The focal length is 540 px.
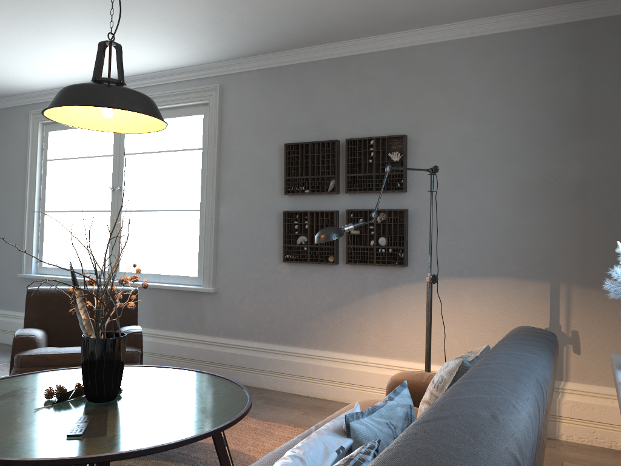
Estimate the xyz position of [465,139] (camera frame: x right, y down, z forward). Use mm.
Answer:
(1078, -624, 3743)

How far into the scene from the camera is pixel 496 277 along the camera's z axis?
3.61 m

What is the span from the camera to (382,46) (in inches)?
159

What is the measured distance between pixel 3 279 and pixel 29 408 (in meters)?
4.57

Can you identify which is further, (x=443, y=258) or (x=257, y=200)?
(x=257, y=200)

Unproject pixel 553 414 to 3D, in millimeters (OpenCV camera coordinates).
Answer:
(1524, 1158, 3374)

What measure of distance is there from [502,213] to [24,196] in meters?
5.02

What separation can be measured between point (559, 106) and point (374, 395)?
2353mm

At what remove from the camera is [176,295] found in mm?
4875

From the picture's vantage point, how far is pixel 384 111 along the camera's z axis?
4.03m

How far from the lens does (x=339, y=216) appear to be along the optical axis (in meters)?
4.16

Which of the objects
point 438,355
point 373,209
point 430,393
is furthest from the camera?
point 373,209

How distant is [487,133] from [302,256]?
1636 millimetres

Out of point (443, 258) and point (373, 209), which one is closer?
point (443, 258)

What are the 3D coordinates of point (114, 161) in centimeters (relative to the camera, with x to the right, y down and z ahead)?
(-195, -68, 537)

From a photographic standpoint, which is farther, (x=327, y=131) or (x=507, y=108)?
(x=327, y=131)

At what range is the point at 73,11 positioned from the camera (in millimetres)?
3734

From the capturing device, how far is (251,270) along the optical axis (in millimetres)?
4511

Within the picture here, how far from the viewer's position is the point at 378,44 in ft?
13.3

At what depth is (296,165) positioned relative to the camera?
4309 mm

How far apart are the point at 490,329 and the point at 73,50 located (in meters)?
3.96

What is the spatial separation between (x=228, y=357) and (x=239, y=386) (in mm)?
2064

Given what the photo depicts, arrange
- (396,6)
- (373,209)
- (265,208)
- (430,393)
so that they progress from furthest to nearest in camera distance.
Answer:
1. (265,208)
2. (373,209)
3. (396,6)
4. (430,393)
